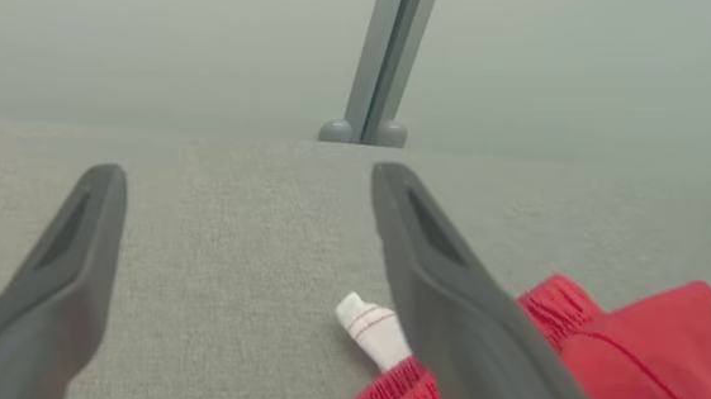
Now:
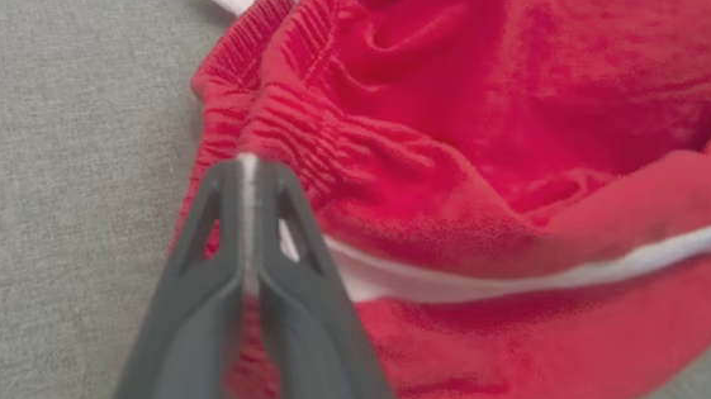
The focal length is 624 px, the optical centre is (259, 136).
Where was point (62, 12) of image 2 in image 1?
[230, 336]
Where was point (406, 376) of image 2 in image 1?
out of view
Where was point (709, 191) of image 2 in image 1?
out of view
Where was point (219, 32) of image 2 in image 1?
[358, 382]
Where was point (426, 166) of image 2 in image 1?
out of view
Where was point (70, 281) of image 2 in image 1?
out of view
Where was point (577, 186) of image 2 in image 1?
out of view
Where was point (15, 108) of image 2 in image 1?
out of view
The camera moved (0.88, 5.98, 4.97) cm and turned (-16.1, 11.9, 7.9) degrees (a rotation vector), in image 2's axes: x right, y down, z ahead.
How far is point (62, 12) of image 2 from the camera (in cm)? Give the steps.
Same point in image 1: (230, 336)
Lens distortion: small
Corrected for the turn = (230, 336) rotated by (16.1, -11.9, -7.9) degrees = (117, 168)
Shift in y = 168 - 12 = 156 px
Pixels from centre = 168 - 136 = 32 px
Depth = (focal length · move down - pixels from centre · move ahead) / shift = (624 · 5.98 - 32 · 4.97) / 156 = (3731.52 - 159.04) / 156 = 3572.48 / 156 = 22.9 cm
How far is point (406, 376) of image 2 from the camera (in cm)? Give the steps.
Same point in image 1: out of view, so can't triangulate
Depth by eye ≈ 12.6 cm
